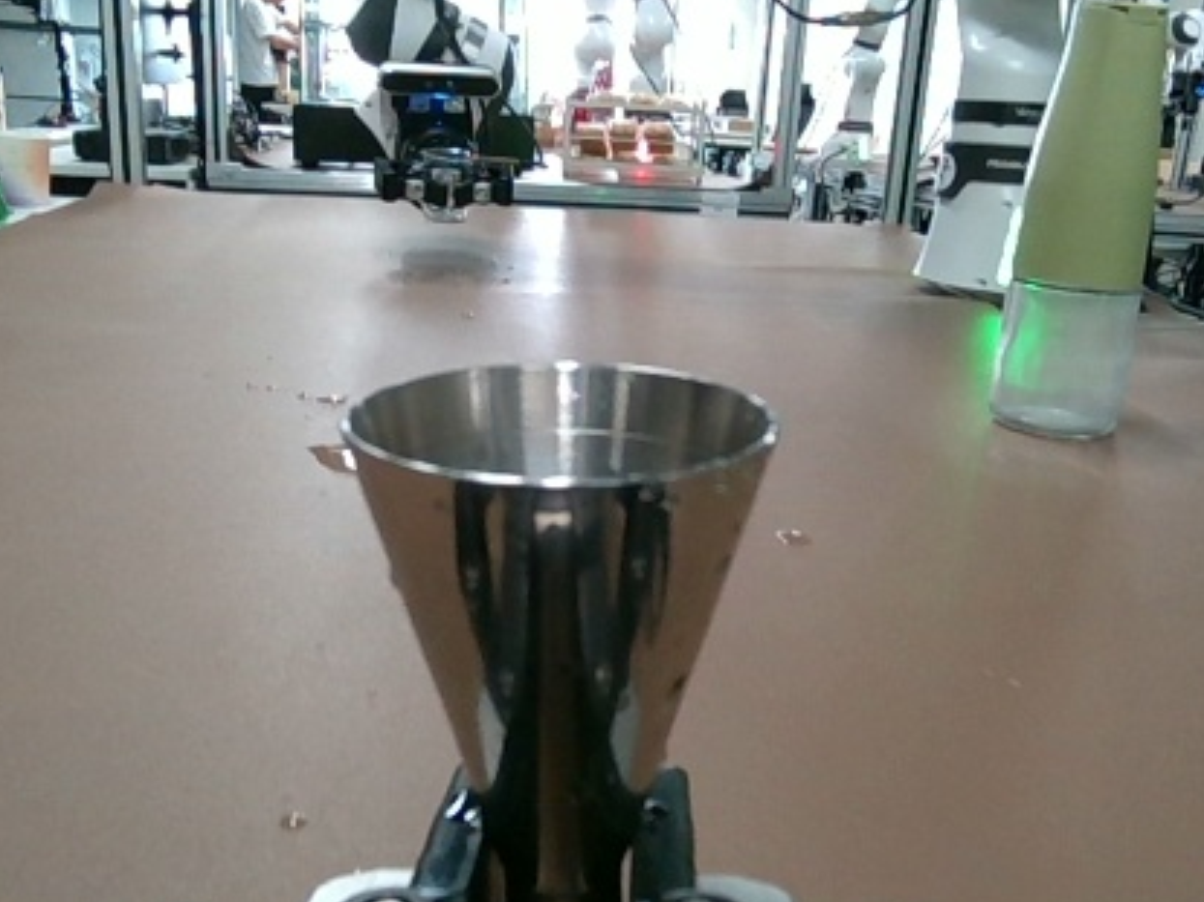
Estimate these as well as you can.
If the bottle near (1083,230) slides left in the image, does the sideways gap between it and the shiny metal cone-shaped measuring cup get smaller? yes
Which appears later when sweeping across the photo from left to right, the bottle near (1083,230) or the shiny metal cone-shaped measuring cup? the bottle
